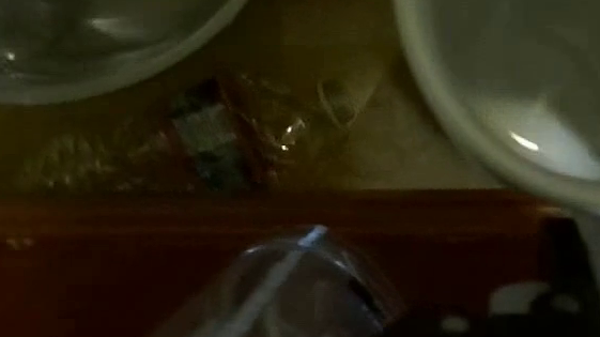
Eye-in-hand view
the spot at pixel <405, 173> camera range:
457 mm
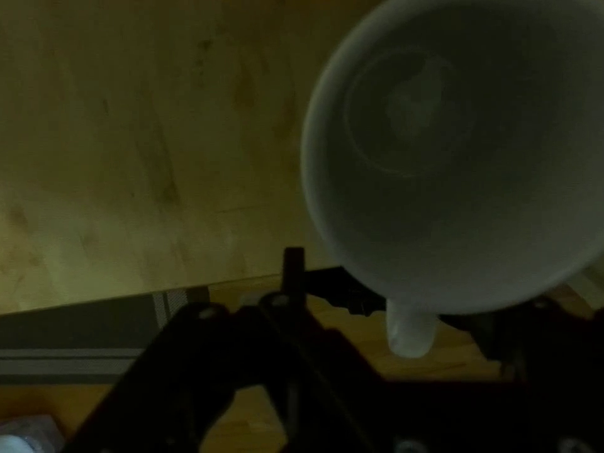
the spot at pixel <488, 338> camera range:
139 mm
